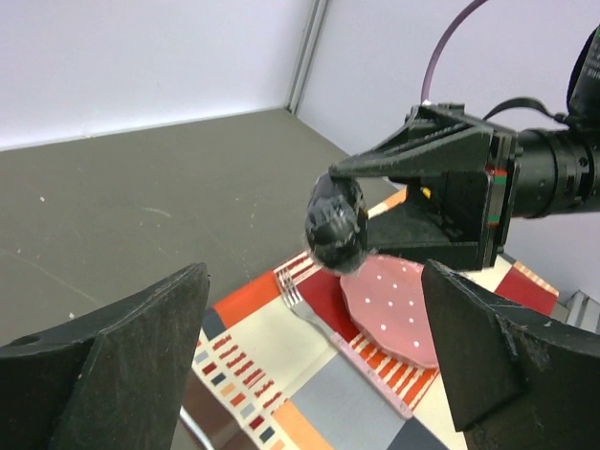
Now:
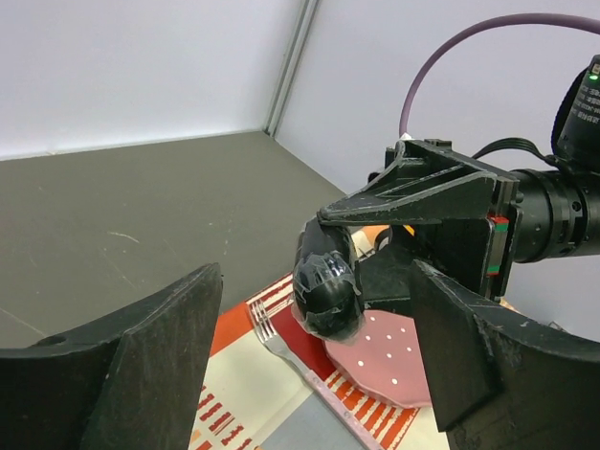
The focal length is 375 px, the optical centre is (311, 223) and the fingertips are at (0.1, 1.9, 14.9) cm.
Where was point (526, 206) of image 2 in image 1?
[531, 162]
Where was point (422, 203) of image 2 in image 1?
[422, 157]
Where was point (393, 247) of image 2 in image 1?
[406, 205]
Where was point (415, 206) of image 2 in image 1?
[416, 160]
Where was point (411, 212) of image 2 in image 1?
[412, 165]
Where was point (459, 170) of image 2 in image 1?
[461, 128]
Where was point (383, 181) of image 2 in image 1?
[393, 141]
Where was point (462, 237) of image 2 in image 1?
[467, 192]
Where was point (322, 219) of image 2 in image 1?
[333, 172]
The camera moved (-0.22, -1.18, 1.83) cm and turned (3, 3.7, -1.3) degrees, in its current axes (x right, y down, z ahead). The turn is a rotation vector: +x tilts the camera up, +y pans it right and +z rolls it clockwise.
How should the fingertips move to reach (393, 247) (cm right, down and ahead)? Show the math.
Same point in image 1: (406, 205)
Lens distortion: small
Corrected for the turn = (406, 205) rotated by (-3, -3.7, 1.3) degrees = (381, 227)
Parallax in y = 227 - 247 = -20 px
Pixels from centre = 227 - 223 = 4 px
Depth = (focal length · move down - pixels from centre · move ahead) / parallax = (375 · (-1.18) - 4 · 1.83) / (-20) = (-442.5 - 7.32) / (-20) = -449.82 / (-20) = 22.5 cm
Right of the camera = (x - centre x) · depth / focal length = (393 - 311) · 22.5 / 375 = 4.9 cm
Down from the camera = (y - centre y) · depth / focal length = (247 - 223) · 22.5 / 375 = 1.4 cm
From the fingertips = (right, down, depth) - fingertips = (4.9, 1.4, 22.5) - (0.1, 1.9, 14.9) = (4.8, -0.5, 7.6) cm
Is that point where the fingertips would close? no
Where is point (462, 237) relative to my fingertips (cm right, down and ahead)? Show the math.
Same point in image 1: (467, 192)
Lens distortion: too large to triangulate
Depth by eye ≈ 19.8 cm
Right of the camera = (x - centre x) · depth / focal length = (462 - 311) · 19.8 / 375 = 8.0 cm
Down from the camera = (y - centre y) · depth / focal length = (237 - 223) · 19.8 / 375 = 0.7 cm
From the fingertips = (right, down, depth) - fingertips = (8.0, 0.7, 19.8) - (0.1, 1.9, 14.9) = (7.9, -1.2, 4.9) cm
Is that point where the fingertips would close? no
